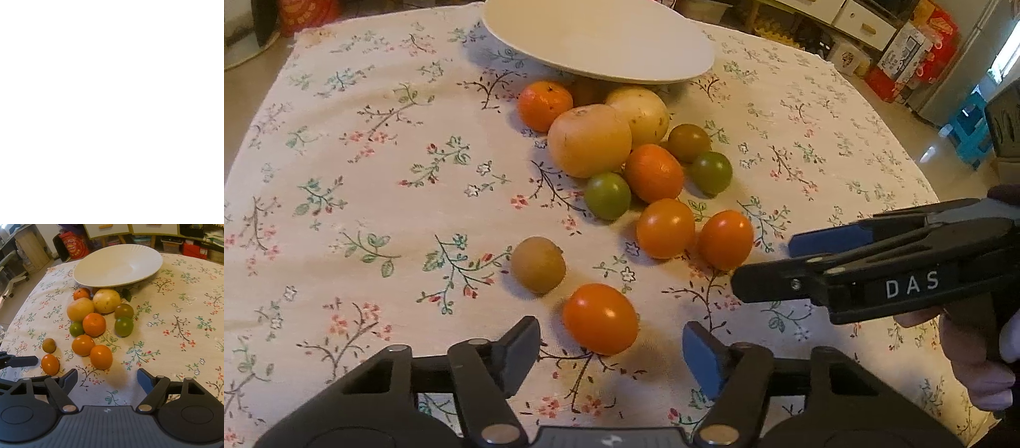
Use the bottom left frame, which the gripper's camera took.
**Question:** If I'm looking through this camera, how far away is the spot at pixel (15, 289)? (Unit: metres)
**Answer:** The spot at pixel (15, 289) appears at a camera distance of 1.379m.

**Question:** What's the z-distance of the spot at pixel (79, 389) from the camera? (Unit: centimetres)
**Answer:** In this image, the depth of the spot at pixel (79, 389) is roughly 17.4cm.

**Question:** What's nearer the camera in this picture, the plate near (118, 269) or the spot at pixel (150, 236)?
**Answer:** Of the plate near (118, 269) and the spot at pixel (150, 236), the one in front from the camera's view is the plate near (118, 269).

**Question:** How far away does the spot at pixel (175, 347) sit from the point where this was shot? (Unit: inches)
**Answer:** The camera is separated from the spot at pixel (175, 347) by 6.5in.

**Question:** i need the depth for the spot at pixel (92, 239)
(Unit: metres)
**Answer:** From the viewpoint of this photo, the spot at pixel (92, 239) is 0.910m away.

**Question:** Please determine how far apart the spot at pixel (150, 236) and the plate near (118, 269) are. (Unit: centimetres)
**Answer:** The segment joining the spot at pixel (150, 236) and the plate near (118, 269) has a length of 89.6cm.

